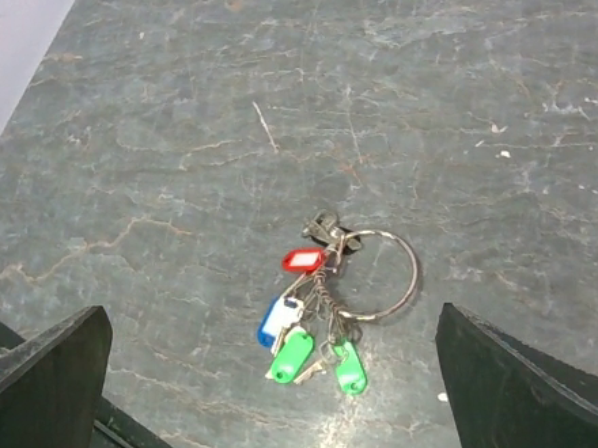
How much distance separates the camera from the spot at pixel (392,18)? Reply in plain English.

The spot at pixel (392,18) is at a depth of 0.575 m.

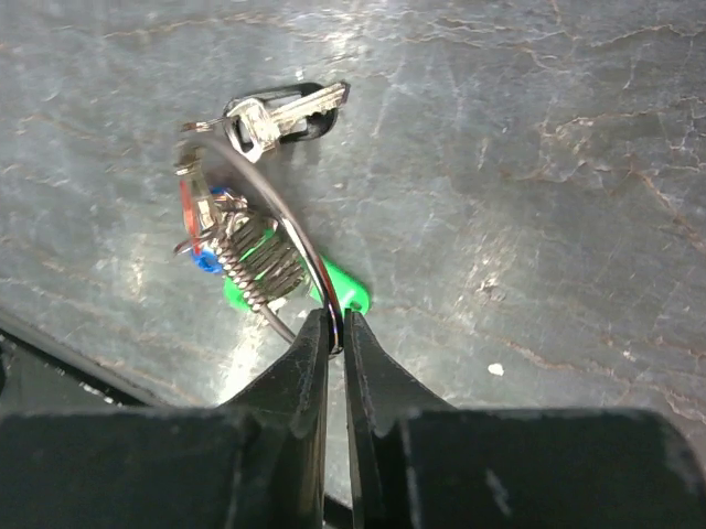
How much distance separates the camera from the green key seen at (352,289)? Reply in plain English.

The green key seen at (352,289) is at a depth of 0.221 m.

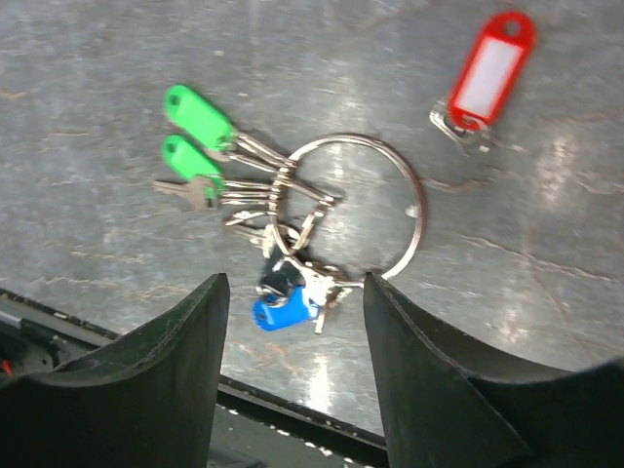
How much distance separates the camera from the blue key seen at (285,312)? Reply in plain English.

The blue key seen at (285,312) is at a depth of 0.258 m.

